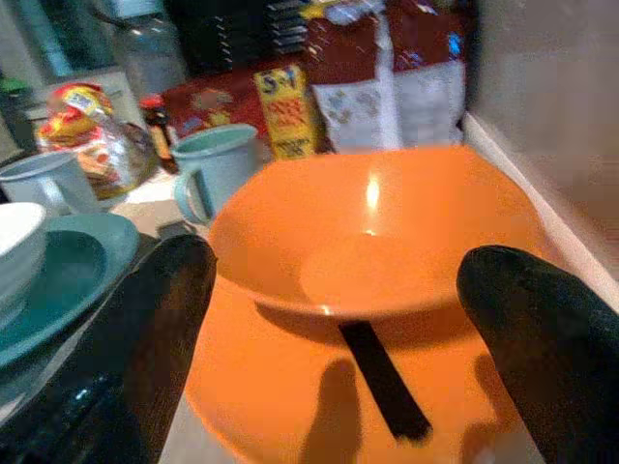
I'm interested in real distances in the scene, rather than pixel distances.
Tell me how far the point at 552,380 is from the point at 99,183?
53.5 centimetres

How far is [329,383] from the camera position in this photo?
190 mm

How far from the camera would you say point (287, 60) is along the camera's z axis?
42.5 cm

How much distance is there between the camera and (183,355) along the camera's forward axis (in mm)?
78

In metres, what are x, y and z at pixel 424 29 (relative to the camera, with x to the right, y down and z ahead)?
(0.104, -0.181, 0.357)

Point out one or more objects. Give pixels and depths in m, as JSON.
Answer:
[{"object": "orange bowl", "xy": [376, 232], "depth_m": 0.279}]

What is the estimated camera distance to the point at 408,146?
404mm

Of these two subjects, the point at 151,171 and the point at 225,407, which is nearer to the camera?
the point at 225,407

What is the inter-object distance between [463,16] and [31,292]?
0.427 meters

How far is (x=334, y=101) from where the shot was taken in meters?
0.399

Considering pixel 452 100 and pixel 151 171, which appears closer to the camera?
pixel 452 100

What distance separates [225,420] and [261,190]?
0.515 ft

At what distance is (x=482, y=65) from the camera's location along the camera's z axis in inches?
13.90

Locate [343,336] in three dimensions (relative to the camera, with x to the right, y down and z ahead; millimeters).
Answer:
(18, 59, 213)

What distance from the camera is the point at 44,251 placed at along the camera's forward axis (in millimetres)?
288

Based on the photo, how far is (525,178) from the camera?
0.265m

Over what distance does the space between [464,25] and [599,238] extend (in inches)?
10.07

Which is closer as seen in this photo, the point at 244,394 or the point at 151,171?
the point at 244,394
